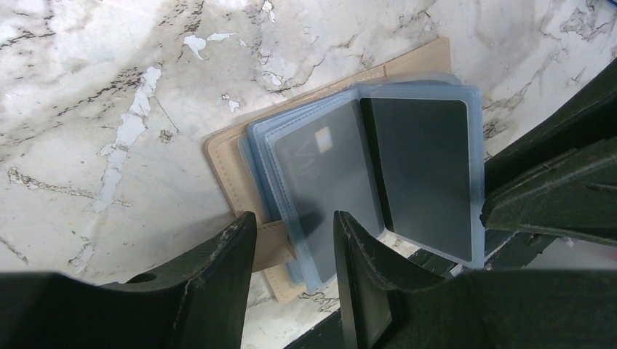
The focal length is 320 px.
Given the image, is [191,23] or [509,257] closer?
[191,23]

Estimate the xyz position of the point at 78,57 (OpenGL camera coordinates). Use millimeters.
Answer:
(-79, 41, -106)

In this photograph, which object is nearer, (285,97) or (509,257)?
(285,97)

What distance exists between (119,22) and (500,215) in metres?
0.16

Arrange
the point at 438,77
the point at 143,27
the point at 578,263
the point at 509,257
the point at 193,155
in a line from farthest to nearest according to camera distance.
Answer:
the point at 578,263
the point at 509,257
the point at 438,77
the point at 193,155
the point at 143,27

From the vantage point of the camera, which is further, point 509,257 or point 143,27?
point 509,257

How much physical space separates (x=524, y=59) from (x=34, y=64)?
0.30 metres

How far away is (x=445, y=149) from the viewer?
133 millimetres

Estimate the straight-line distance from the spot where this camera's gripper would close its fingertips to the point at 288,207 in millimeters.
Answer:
6

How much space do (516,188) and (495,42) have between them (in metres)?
0.15

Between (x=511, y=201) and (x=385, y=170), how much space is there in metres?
0.06

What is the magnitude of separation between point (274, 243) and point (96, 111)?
3.64 inches

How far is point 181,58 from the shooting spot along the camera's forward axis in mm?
122

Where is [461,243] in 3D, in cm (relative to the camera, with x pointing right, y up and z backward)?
(7.2, -3.1, -15.1)

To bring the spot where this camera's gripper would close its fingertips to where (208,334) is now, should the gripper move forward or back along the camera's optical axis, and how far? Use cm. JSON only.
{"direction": "back", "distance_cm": 6.9}

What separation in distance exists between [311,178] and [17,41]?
0.375ft

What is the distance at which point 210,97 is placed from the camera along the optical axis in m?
0.13

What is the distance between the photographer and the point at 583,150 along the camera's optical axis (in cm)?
11.1

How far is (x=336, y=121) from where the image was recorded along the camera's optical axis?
15.0 cm

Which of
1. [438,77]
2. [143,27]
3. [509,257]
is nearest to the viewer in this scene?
[143,27]

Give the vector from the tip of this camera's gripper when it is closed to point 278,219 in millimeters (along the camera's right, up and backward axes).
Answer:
(-9, -1, -4)

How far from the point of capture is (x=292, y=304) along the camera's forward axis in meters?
0.19

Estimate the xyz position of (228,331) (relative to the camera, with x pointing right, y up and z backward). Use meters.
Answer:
(-0.027, -0.050, -0.101)

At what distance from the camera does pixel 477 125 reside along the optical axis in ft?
0.40

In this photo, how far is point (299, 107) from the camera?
0.14 m

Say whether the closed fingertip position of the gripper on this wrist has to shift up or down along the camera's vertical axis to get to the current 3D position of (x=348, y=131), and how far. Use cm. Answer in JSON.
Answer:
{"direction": "up", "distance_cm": 4.2}

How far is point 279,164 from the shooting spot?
13.8 centimetres
